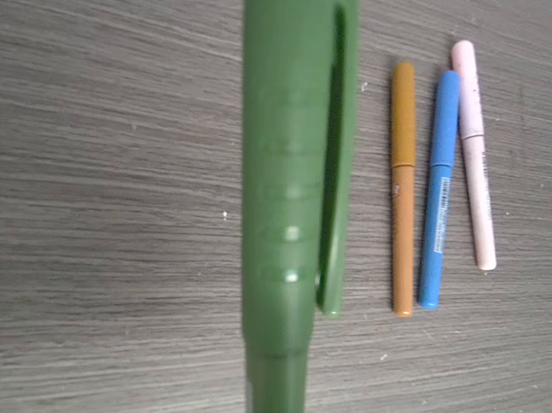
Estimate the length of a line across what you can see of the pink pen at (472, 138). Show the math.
True size: about 14.1 cm
Edge pixels: (461, 41), (487, 270)
Apparent size = sqrt((487 - 461)^2 + (270 - 41)^2) = 230 px
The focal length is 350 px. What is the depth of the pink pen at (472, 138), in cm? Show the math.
Distance = focal length * true size / apparent size = 350 * 14.1 / 230 = 21.5 cm
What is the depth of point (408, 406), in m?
0.20
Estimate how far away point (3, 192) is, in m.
0.14
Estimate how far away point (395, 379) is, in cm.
20.3
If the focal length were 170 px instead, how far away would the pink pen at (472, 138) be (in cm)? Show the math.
Distance = focal length * true size / apparent size = 170 * 14.1 / 230 = 10.4 cm
